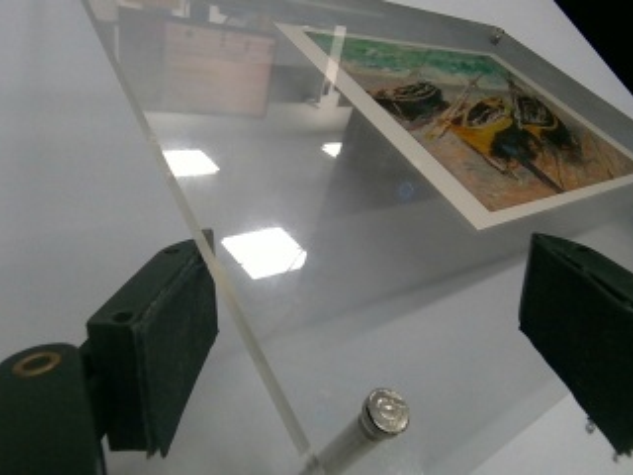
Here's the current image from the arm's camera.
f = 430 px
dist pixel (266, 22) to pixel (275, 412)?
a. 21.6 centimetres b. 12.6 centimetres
a. 21.6 centimetres
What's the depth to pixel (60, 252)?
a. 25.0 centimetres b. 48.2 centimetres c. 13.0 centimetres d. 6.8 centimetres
c. 13.0 centimetres
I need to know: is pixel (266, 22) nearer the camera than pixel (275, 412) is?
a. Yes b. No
b. No
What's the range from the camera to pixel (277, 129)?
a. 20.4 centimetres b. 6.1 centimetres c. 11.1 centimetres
a. 20.4 centimetres
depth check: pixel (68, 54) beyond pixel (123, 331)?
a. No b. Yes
b. Yes
